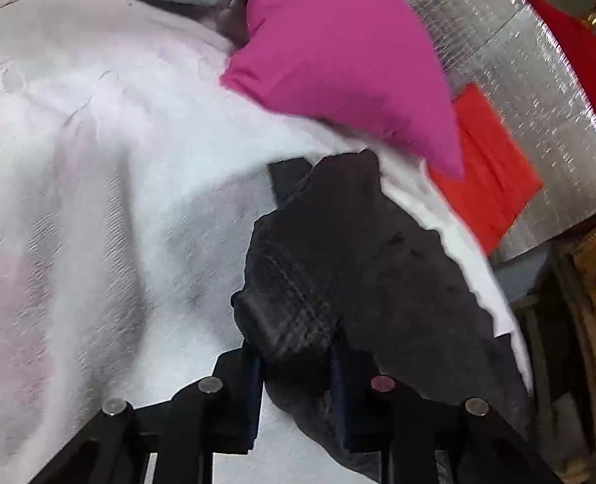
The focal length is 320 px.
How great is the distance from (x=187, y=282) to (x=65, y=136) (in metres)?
0.126

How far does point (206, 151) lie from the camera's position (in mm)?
231

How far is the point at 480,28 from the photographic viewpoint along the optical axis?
633mm

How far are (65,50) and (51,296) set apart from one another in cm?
22.1

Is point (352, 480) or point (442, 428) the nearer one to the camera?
point (442, 428)

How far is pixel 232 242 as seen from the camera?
0.208m

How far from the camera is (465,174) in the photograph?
71.4 cm

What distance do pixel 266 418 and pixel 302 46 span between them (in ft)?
1.149

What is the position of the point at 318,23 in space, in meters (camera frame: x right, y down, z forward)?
(0.025, -0.258, 0.305)

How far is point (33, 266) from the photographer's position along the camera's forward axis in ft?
0.367

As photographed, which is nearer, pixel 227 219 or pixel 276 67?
pixel 227 219

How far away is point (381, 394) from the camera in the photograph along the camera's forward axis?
7.2 centimetres

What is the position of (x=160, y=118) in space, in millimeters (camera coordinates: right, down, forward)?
(-106, -96, 213)

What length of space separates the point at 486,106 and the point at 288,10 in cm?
71.7

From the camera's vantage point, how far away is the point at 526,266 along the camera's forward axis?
962 mm

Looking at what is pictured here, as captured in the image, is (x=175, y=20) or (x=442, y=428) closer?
(x=442, y=428)

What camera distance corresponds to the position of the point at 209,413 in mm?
69

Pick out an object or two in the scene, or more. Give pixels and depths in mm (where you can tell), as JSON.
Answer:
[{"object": "dark grey-black garment", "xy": [373, 261]}, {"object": "white-pink bedspread", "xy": [36, 200], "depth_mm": 125}, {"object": "magenta pillow", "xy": [342, 57], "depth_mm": 315}, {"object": "silver foil panel", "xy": [521, 88], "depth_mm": 676}]
